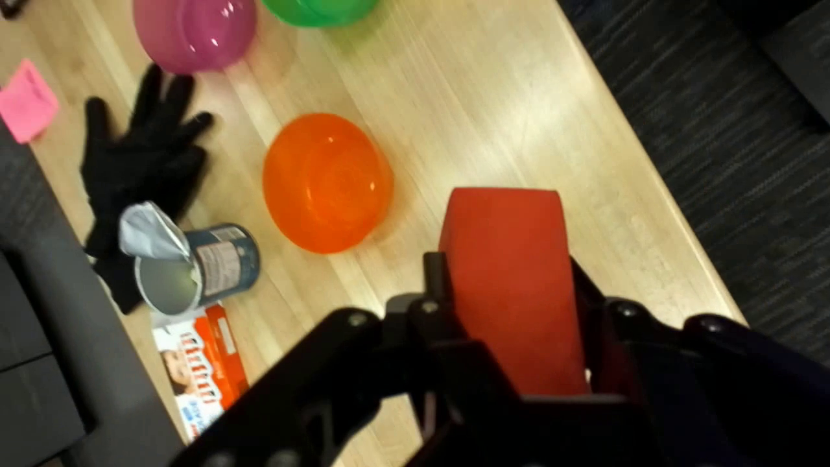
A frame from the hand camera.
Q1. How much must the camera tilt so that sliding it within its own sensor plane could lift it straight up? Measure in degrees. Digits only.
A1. 67

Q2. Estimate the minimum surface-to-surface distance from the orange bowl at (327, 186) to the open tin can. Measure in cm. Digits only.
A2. 5.9

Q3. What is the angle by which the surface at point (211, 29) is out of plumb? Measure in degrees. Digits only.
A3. 87

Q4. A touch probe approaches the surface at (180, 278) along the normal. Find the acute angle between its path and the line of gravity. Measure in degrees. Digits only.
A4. 8

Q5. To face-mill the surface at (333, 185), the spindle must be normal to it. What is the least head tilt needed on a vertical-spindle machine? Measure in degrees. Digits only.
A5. 2

